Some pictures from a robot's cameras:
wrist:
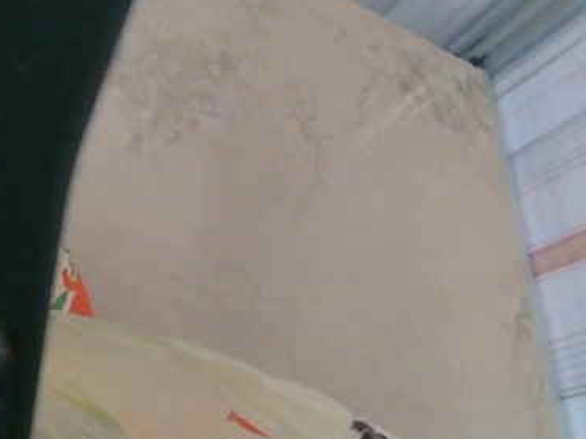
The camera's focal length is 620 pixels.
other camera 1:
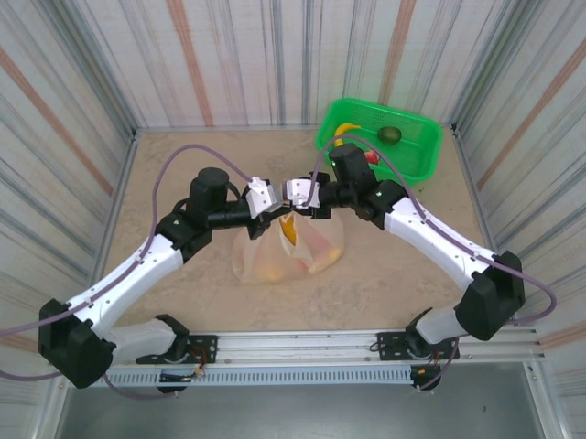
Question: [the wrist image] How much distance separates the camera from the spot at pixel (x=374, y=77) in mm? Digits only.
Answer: 628

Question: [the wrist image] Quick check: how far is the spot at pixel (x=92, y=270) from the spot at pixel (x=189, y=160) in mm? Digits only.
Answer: 118

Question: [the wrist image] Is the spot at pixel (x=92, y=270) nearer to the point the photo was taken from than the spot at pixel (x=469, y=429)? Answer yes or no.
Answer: yes

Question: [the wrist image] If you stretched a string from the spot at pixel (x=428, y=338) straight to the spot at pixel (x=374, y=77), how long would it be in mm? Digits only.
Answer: 266

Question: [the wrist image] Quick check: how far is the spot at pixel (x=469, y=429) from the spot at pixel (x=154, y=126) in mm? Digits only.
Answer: 332

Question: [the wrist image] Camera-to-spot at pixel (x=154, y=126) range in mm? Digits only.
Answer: 439

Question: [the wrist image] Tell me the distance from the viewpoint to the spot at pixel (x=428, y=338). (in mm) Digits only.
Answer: 505

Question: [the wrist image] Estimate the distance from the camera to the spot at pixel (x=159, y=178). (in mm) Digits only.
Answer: 422

